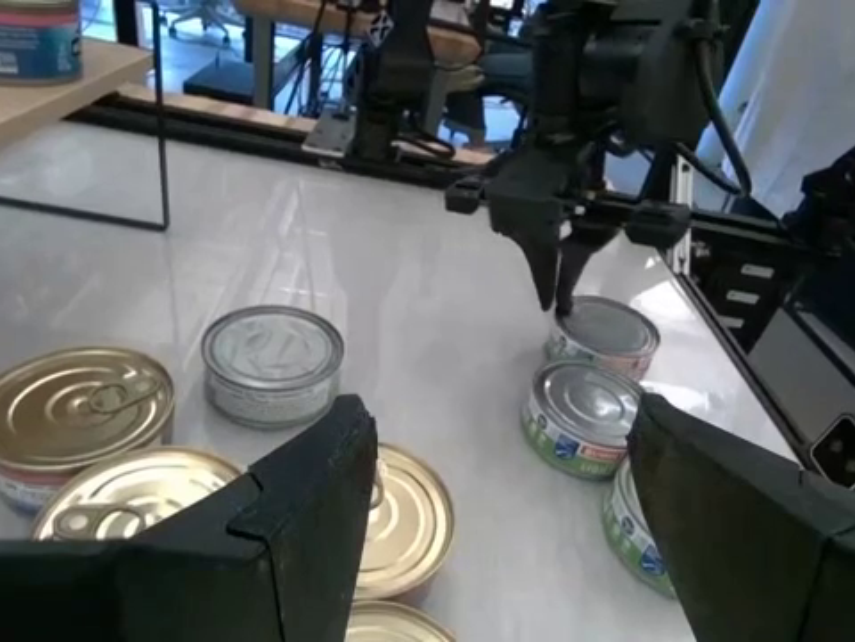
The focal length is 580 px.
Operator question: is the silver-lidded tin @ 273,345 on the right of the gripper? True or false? False
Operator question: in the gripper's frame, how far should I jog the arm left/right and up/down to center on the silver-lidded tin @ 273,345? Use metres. 0.12 left, 0.08 down
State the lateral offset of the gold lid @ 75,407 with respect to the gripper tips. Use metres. 0.19 left
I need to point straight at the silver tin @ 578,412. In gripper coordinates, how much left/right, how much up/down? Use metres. 0.07 right, 0.12 down
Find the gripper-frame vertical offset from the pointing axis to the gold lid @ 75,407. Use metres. 0.08 down
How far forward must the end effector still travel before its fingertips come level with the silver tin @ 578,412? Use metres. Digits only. 0.23
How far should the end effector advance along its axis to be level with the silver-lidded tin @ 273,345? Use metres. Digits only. 0.24
